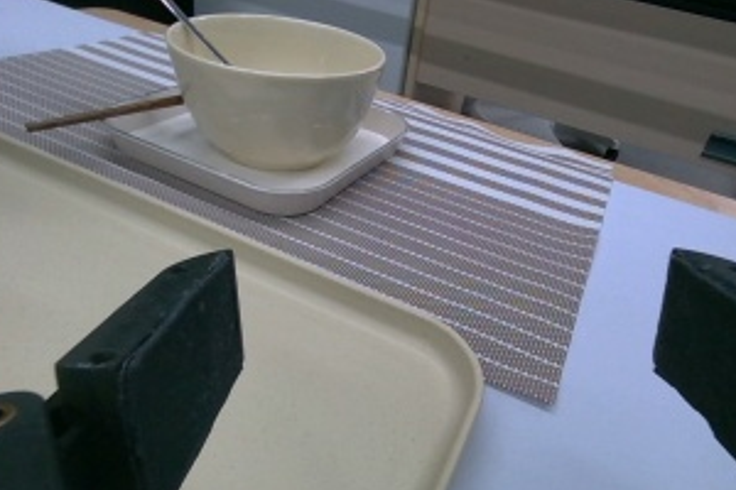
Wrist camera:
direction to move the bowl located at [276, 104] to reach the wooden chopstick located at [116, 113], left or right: left
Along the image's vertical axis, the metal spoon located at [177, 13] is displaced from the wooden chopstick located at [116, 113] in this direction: up.
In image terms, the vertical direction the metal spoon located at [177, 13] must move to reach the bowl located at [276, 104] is down.
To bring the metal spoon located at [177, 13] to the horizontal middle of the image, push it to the right.
